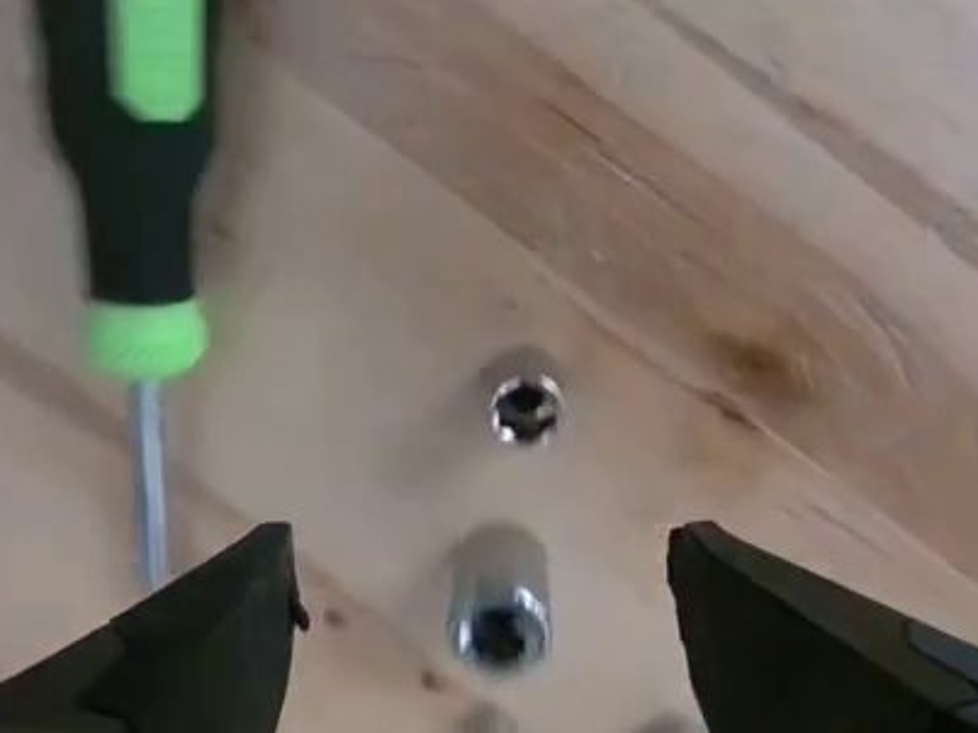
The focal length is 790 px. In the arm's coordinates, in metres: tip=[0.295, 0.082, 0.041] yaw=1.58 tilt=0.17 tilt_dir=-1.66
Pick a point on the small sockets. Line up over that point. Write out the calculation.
Small sockets: pixel (502, 597)
Going straight down, the gripper lands at: (511, 429)
Gap right in the image ≈ 0.001 m
Gap up in the image ≈ -0.027 m
Image right, in the arm's axes = (cos(yaw), sin(yaw)) = (cos(1.58), sin(1.58)) = (-0.009, 1.000)
Image up, in the arm's axes = (-sin(yaw), cos(yaw)) = (-1.000, -0.009)
Move = gap right · image right + gap up · image up = 0.001 · (-0.009, 1.000) + (-0.027) · (-1.000, -0.009) = (0.027, 0.001) m
Target = tip + move = (0.295, 0.082) + (0.027, 0.001) = (0.322, 0.083) m
Length of the move = √(0.027² + 0.001²) = 0.027 m
Lined up to begin with (within 0.02 m)? 0.027 ≥ 0.02, so no
